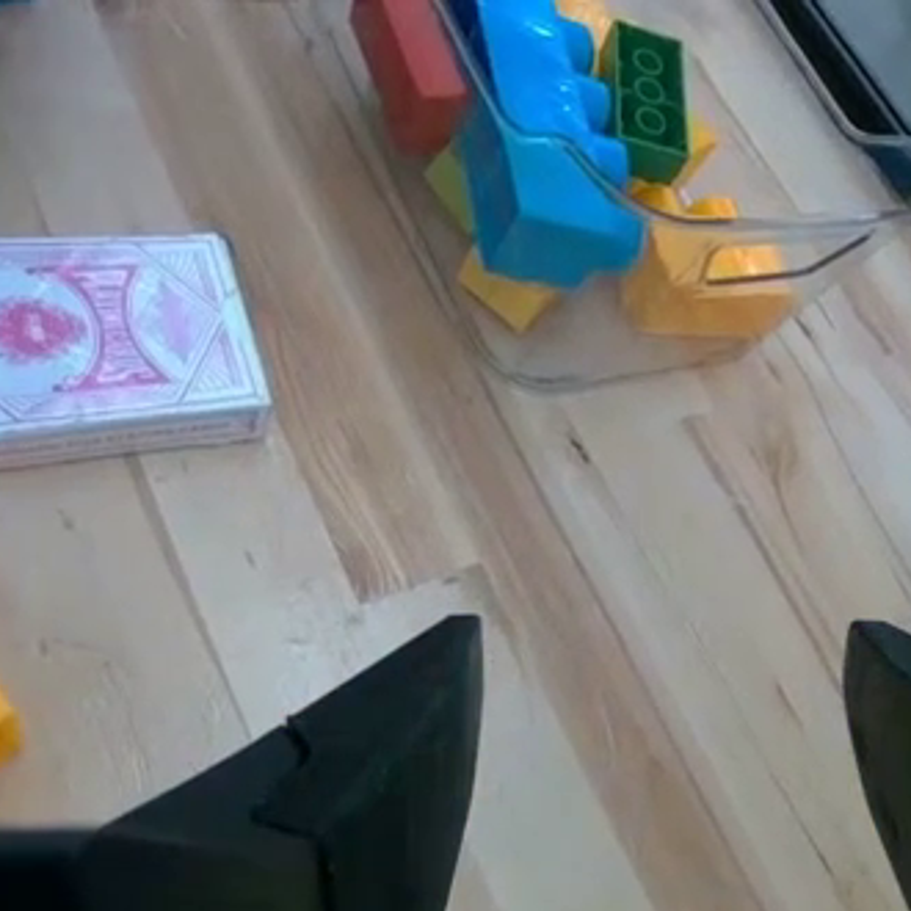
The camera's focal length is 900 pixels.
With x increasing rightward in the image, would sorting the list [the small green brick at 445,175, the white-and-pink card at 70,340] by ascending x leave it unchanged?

no

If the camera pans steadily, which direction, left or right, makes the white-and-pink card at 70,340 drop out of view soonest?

right

